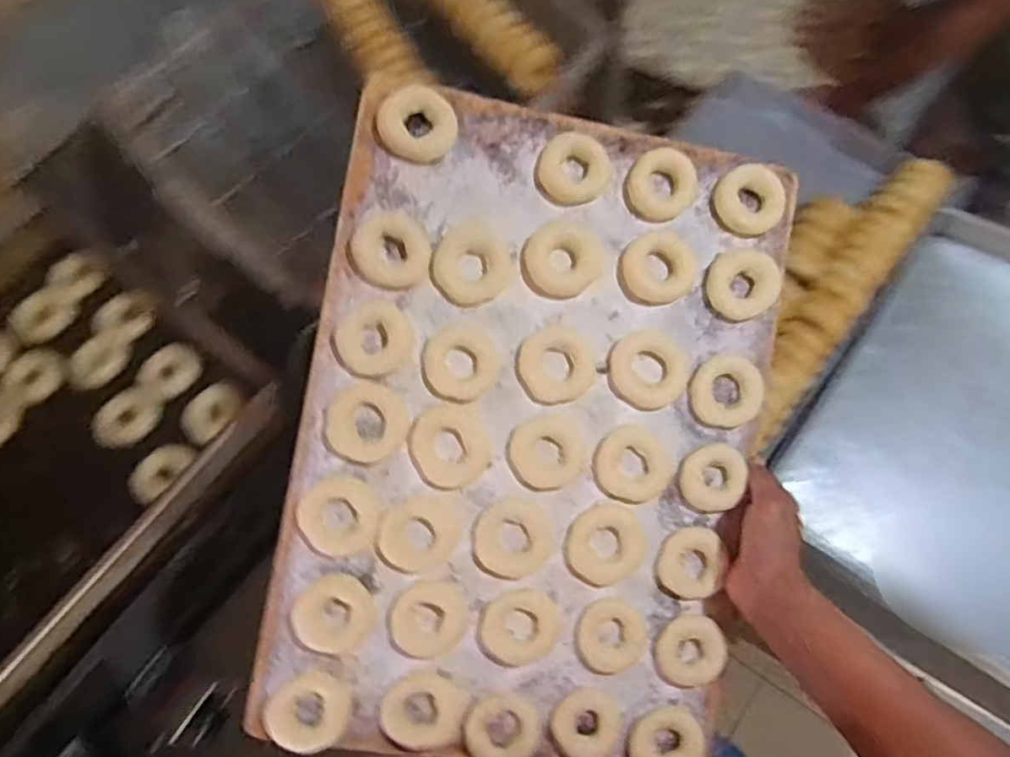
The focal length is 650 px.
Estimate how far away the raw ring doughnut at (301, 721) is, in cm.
57.0
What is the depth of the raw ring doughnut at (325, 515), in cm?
57.9
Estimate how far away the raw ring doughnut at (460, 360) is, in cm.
60.0
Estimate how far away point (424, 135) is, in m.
0.59
